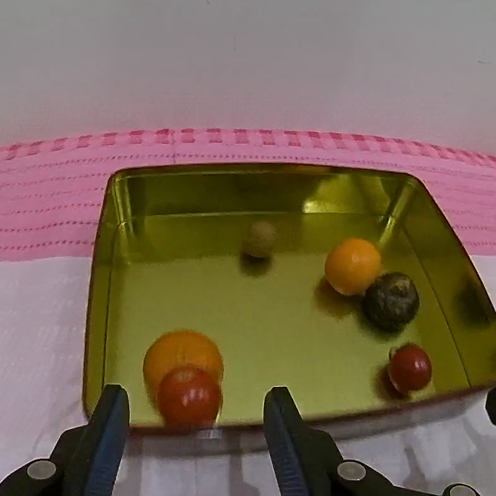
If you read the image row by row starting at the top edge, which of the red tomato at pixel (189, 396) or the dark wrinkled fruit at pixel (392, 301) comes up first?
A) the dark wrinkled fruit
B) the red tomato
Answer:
A
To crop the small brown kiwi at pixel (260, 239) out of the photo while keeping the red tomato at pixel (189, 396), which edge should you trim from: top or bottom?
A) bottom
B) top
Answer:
B
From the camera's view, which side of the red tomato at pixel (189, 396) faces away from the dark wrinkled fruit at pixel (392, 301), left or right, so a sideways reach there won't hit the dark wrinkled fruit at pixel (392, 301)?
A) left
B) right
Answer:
A
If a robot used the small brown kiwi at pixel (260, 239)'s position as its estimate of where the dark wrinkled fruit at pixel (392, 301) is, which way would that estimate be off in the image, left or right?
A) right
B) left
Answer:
B
